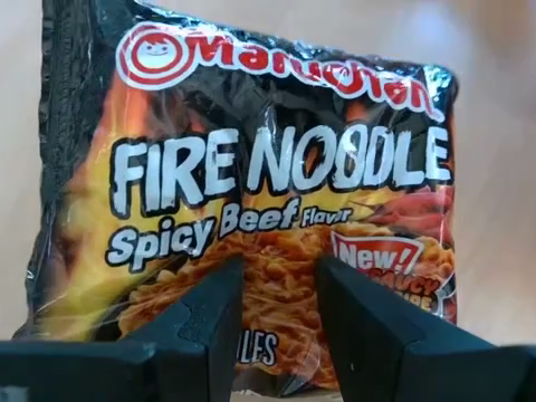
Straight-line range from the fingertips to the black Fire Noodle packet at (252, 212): 24 mm.
